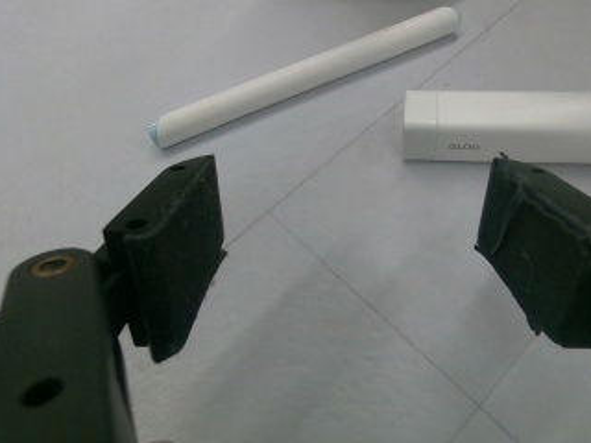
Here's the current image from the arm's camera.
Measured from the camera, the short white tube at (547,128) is 0.13 metres away.
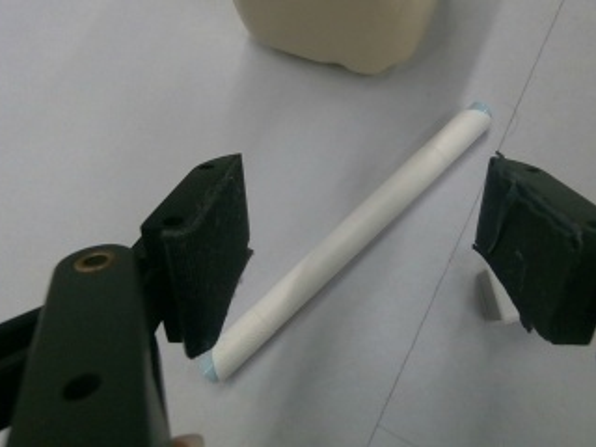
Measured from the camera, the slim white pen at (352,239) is 0.15 metres away.
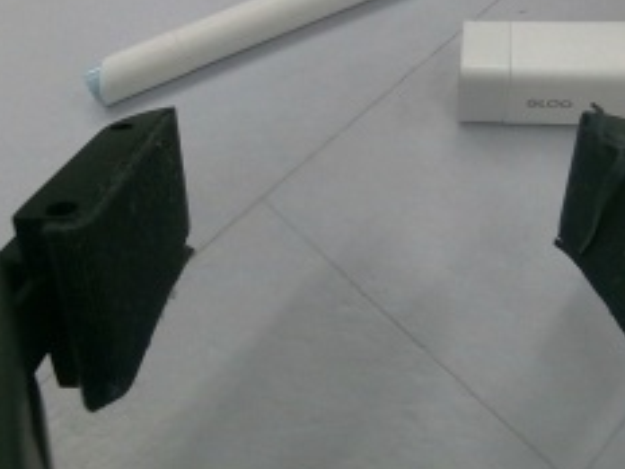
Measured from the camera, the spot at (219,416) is 0.13 metres away.
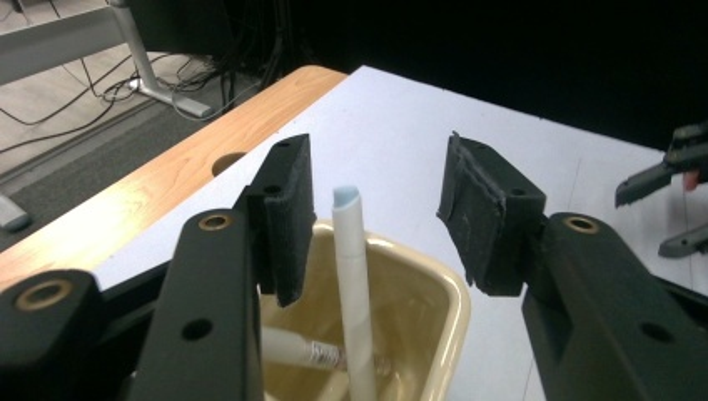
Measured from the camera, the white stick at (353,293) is 0.15 metres away.
